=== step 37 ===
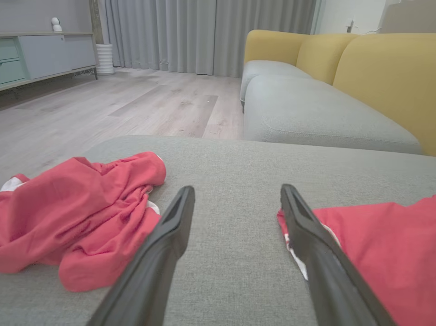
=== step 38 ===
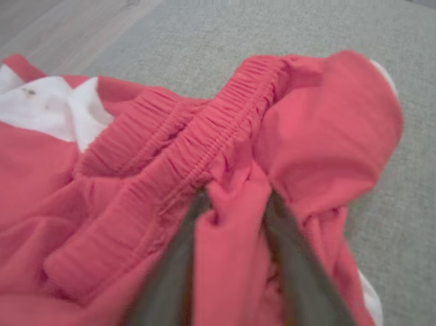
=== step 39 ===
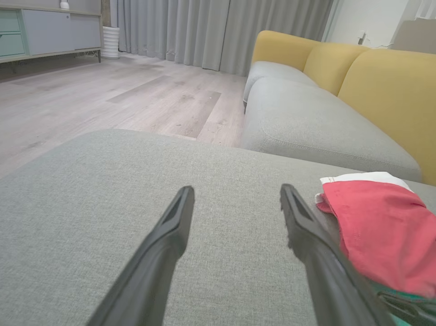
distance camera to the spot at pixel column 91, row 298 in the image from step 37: 0.195 m
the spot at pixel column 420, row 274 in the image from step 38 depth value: 0.075 m
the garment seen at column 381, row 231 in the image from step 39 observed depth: 0.219 m
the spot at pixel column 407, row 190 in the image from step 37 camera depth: 0.321 m
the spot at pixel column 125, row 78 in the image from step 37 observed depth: 3.001 m
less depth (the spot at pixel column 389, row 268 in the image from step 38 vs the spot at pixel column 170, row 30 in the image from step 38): The spot at pixel column 389, row 268 in the image from step 38
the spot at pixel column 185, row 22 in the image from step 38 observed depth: 0.168 m
